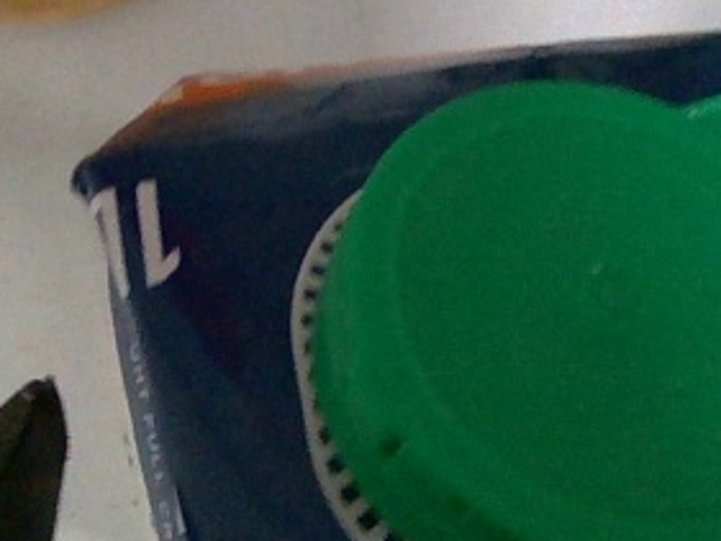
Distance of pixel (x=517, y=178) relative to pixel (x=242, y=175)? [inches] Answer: 0.8
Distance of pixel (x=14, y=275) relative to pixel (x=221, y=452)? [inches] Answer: 7.5
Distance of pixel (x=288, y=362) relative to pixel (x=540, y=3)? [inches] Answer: 9.0
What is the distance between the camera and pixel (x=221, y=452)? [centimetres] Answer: 6.8
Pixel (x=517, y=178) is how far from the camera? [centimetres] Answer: 6.3
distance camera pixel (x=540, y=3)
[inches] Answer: 10.8
